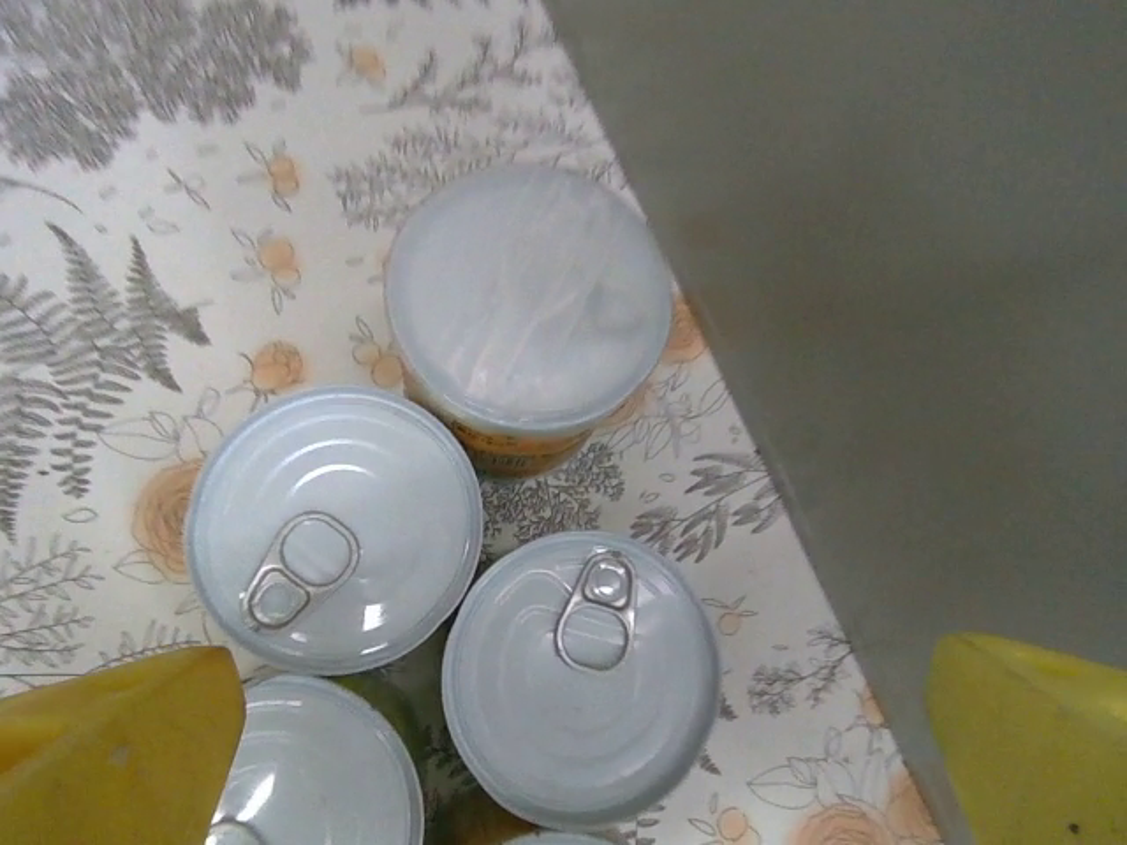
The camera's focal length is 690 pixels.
**Question:** Planning a pinch grasp on the metal-topped can at (581, 661): how wide is it in m?
**Answer:** 0.073 m.

**Question:** Find the distance between the metal-topped can at (581, 661) and the camera. (Unit: m)
**Answer:** 0.180 m.

**Question:** Distance from the metal-topped can at (581, 661) to the short white-lidded can at (530, 282) in m?
**Answer:** 0.100 m.

